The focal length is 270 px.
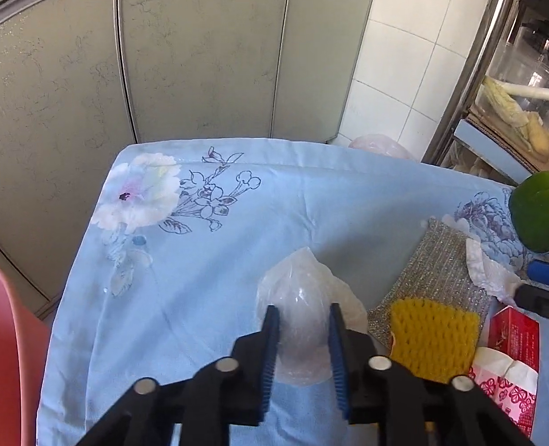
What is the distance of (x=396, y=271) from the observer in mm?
178

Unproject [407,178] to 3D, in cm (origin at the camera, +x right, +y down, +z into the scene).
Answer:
(12.7, -4.5, 23.8)

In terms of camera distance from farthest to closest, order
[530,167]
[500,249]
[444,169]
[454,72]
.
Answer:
[454,72] → [530,167] → [444,169] → [500,249]

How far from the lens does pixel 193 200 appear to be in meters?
0.204

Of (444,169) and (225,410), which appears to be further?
(444,169)

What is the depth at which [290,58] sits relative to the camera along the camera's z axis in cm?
65.2

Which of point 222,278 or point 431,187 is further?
point 431,187

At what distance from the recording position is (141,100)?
0.464m

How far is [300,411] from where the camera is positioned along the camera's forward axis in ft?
0.388

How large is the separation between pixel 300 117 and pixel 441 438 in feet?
2.950

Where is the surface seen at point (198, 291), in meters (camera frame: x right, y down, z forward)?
(-0.047, 0.041, 0.160)

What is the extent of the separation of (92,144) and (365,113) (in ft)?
2.913

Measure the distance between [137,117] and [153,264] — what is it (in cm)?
44.7

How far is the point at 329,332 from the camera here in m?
0.106

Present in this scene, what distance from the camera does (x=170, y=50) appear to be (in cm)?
43.2

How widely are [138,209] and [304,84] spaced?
72.4 centimetres

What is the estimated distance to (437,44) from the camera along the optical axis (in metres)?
0.584
